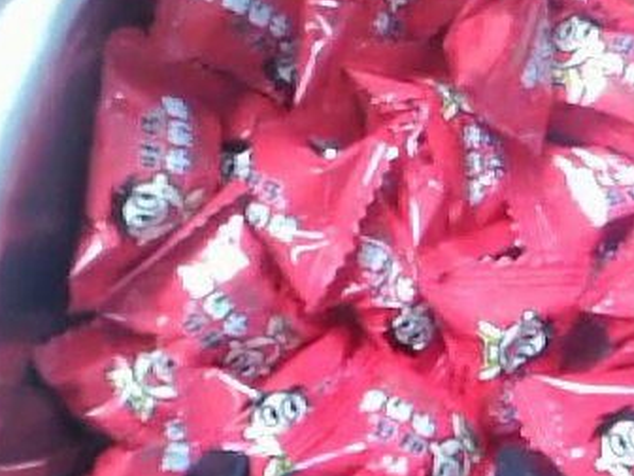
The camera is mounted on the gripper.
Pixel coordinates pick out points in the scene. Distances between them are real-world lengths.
I'm wondering how far the point at x=29, y=201 is from the point at x=259, y=65. -> 0.044 metres
What is the distance between the camera and the point at x=125, y=142? -> 0.148 metres
Is the point at x=51, y=278 less than 0.095 metres away from where the picture was taken? -> no
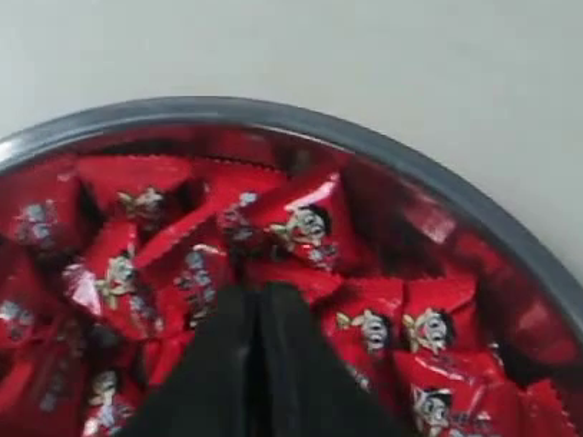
I'm wondering how far the point at x=311, y=101 is from the point at x=248, y=231. -> 0.056 metres
What is the distance between the camera and the point at x=514, y=247? -> 0.182 metres
Is the point at x=227, y=261 less than 0.08 metres away from where the picture was taken? -> no
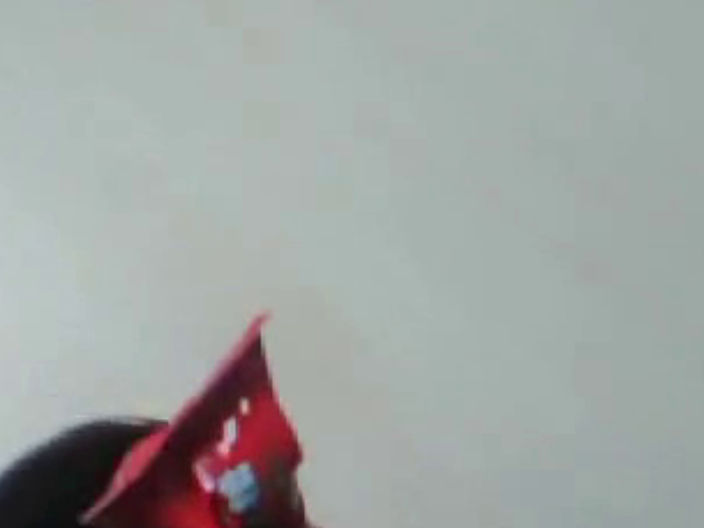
I'm wondering how far the point at x=165, y=400 is from the point at x=111, y=192. -> 0.068 metres
What is the distance between the camera and the point at x=153, y=252? -> 0.318 metres
Is the point at x=47, y=95 less than 0.56 metres away from where the picture was taken? -> yes
